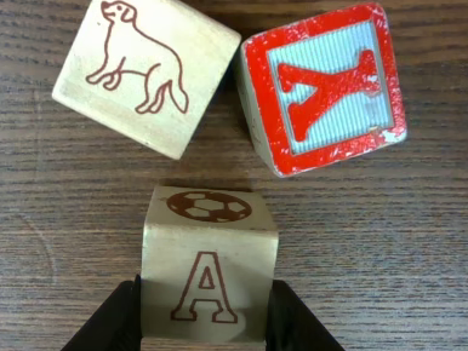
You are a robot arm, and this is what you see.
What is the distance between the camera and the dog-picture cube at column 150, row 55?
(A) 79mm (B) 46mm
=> A
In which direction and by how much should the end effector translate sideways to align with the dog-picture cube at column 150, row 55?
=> Left by 11mm.
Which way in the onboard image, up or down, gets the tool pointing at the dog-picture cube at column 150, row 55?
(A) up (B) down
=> A
